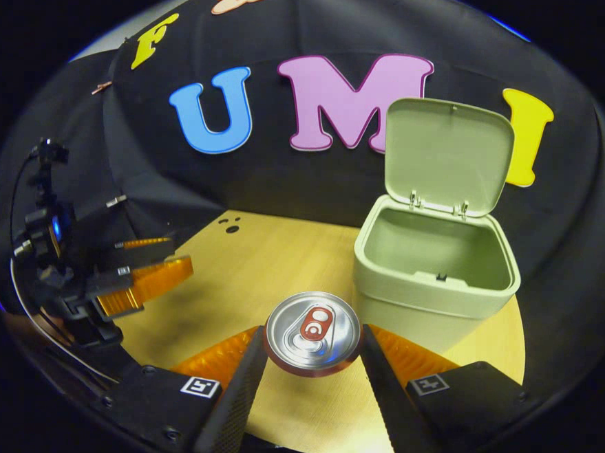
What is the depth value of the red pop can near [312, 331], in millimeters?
Around 115 mm

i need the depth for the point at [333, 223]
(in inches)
Around 30.4 in

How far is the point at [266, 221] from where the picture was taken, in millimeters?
Around 862 mm

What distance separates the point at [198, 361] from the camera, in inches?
Around 3.4 in

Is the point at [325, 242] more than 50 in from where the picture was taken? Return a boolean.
False

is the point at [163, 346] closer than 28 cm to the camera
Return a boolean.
False

